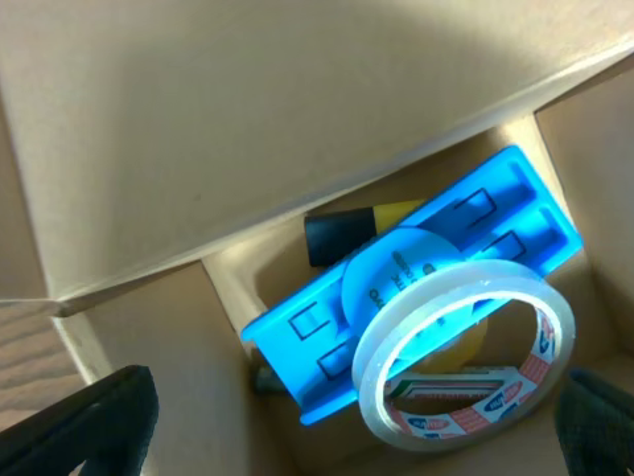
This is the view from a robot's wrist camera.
Operator: Facing the camera, which way do I nudge the box lid seen at (204, 113) so it gets nearer the tape roll seen at (473, 282), my right or left?
Robot: left
Operator: Suppose a light puff of air blows the tape roll seen at (473, 282) slightly toward the camera's right. Do the tape roll seen at (473, 282) and the box lid seen at (204, 113) end up closer together or further apart?
Robot: further apart
